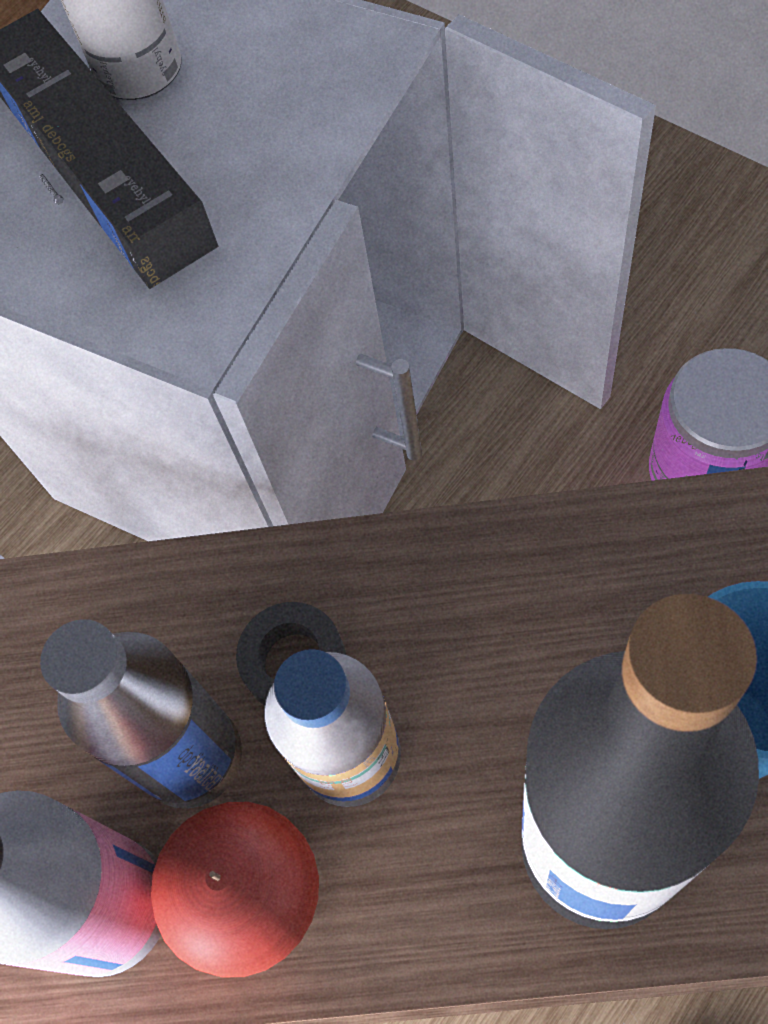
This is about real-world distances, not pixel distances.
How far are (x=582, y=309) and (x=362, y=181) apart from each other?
188mm

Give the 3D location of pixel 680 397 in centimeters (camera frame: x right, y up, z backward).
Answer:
(20.5, 7.9, -76.7)

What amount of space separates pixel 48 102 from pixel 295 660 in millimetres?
354

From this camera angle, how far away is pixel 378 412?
770mm

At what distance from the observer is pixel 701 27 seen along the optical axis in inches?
87.22

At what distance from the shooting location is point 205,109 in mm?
648

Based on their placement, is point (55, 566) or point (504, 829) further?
point (55, 566)

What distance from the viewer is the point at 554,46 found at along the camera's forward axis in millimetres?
2234

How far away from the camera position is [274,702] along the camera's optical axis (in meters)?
0.482

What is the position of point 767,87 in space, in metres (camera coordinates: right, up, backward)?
(0.736, 0.814, -2.132)

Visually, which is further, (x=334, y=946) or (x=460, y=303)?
(x=460, y=303)

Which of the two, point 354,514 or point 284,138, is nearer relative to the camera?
point 284,138

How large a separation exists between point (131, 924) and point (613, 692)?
0.959ft

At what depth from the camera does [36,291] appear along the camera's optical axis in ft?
1.978

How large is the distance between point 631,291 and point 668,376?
0.088m

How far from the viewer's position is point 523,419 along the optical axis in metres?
0.898

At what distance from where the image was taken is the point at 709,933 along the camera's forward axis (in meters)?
0.517

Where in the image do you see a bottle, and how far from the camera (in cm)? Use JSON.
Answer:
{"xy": [141, 713], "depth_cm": 45.3}
